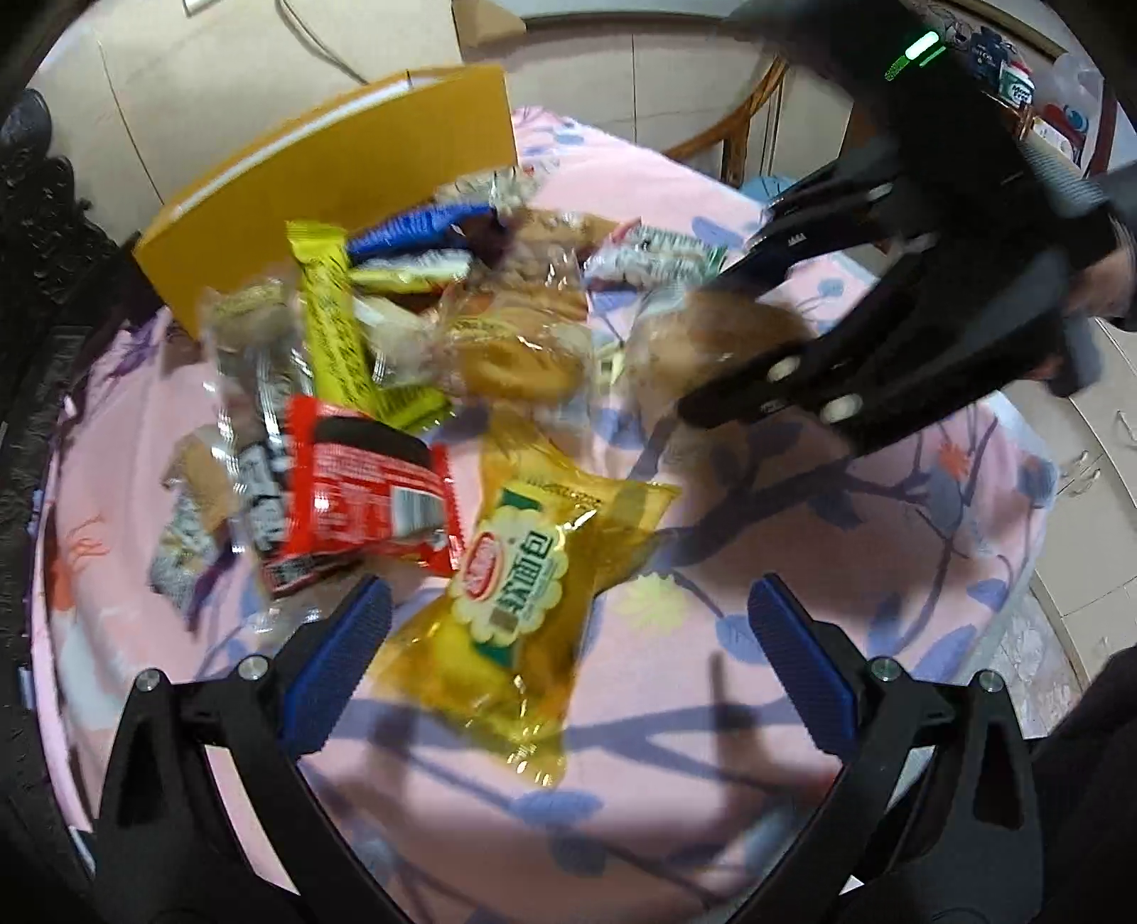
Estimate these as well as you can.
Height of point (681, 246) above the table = 0.016 metres
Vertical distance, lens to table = 0.162 metres
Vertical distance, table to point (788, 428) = 0.000 metres
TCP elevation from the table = 0.033 metres
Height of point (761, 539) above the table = 0.000 metres
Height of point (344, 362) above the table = 0.045 metres
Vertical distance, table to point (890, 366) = 0.095 metres
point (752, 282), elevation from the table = 0.053 metres
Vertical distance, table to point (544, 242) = 0.029 metres
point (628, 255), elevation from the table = 0.016 metres
